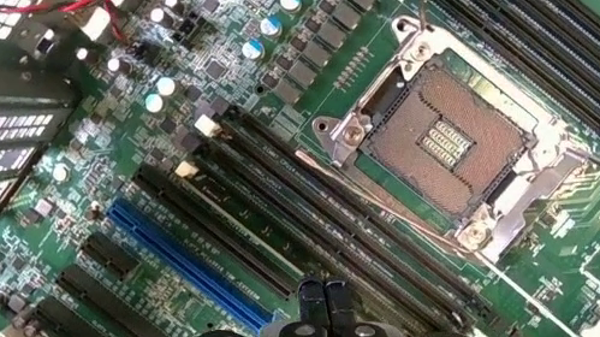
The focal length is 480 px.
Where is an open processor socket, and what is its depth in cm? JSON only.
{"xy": [445, 137], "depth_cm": 20.9}
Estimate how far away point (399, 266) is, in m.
0.21
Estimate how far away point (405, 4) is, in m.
0.21
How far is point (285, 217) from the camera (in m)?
0.21
